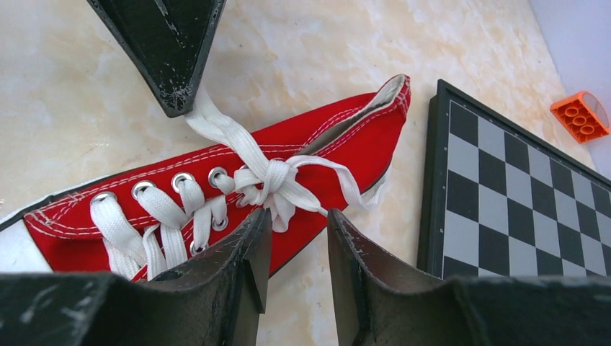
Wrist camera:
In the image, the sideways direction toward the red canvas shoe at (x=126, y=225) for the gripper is left.
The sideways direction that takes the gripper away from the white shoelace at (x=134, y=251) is right.
